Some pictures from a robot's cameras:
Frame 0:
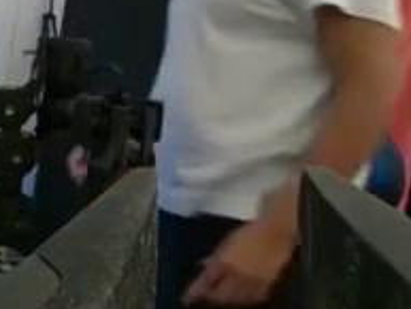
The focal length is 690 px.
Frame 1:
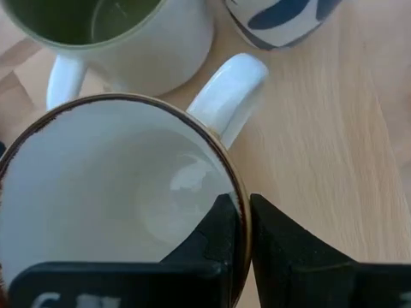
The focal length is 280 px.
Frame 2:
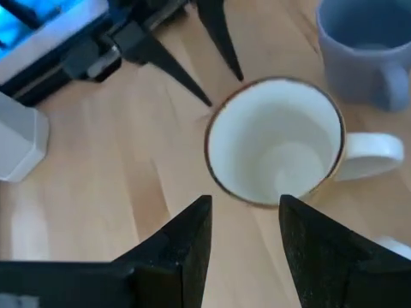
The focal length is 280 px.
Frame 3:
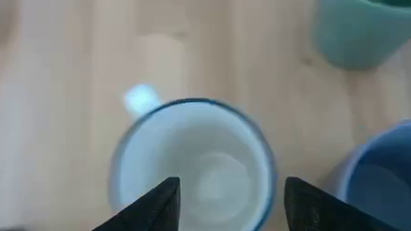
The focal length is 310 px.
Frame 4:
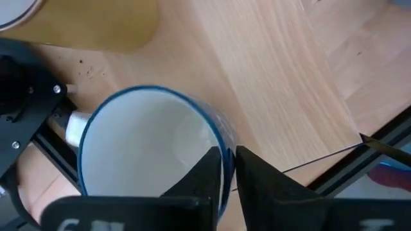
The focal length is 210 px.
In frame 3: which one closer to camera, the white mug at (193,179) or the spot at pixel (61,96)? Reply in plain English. The white mug at (193,179) is closer to the camera.
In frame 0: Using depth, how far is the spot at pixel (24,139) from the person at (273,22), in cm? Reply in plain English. Just about 37.9 cm.
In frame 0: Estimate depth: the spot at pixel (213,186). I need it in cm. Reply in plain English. 100.8 cm.
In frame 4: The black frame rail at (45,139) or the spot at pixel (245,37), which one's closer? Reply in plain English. I'd say the spot at pixel (245,37).
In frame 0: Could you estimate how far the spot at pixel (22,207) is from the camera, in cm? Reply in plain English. About 94.7 cm from the camera.
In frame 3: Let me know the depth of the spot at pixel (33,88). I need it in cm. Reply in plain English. Roughly 32.6 cm.
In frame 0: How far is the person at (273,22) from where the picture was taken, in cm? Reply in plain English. Depth: 96.5 cm.
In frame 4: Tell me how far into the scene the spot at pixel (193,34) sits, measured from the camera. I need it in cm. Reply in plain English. Close to 21.5 cm.
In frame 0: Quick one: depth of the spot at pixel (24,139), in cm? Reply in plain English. Its depth is about 90.7 cm.
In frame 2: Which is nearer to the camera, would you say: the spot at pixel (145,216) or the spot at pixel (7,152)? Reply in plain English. The spot at pixel (145,216) sits closer.
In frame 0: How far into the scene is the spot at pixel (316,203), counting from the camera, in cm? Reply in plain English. It's about 9.9 cm away.
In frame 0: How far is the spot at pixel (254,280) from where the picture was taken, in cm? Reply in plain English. That's 89.5 cm.
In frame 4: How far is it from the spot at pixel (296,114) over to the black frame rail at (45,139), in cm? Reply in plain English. Just about 33.6 cm.
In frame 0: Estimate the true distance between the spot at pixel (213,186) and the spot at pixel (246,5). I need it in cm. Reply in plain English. That's roughly 26.3 cm.
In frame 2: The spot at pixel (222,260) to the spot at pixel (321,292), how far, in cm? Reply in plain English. Looks like 24.0 cm.
